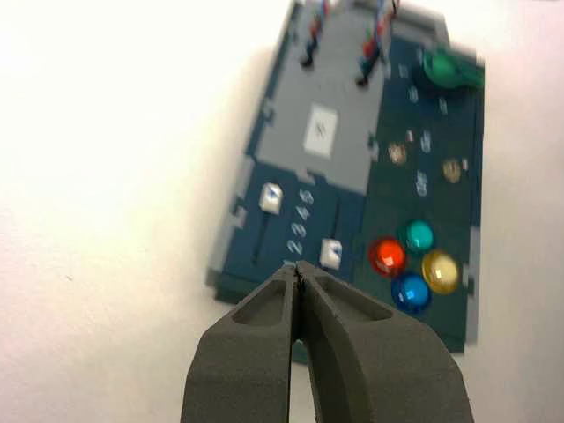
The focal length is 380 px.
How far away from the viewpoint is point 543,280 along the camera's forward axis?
435mm

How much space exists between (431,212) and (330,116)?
12.3 cm

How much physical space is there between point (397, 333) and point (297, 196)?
236 millimetres

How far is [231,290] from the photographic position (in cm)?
27.9

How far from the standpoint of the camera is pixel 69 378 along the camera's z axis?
0.31 meters

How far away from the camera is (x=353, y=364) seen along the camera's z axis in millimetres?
75

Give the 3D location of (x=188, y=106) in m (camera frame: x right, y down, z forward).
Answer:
(-0.103, -0.115, 0.415)

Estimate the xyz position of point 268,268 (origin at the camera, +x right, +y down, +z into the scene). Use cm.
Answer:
(-1.0, 4.3, 28.7)

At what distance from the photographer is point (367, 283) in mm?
301

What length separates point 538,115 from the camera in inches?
20.80

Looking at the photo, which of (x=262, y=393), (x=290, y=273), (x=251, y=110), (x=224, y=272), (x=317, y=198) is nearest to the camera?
(x=262, y=393)

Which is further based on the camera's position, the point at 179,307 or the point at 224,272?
the point at 179,307

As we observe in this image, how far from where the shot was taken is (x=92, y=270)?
34.0cm

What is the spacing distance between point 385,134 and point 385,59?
3.56 inches

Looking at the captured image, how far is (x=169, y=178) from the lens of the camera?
38.4cm

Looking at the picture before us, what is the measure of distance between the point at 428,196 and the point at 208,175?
21.3cm

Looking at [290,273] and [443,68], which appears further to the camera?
[443,68]

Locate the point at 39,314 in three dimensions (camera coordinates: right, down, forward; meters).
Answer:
(-0.209, 0.088, 0.319)

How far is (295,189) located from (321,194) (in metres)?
0.02

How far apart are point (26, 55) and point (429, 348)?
1.581ft

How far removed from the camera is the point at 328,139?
341 mm

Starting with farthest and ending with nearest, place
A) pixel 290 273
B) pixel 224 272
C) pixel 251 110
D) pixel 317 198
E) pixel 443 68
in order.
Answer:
pixel 251 110, pixel 443 68, pixel 317 198, pixel 224 272, pixel 290 273
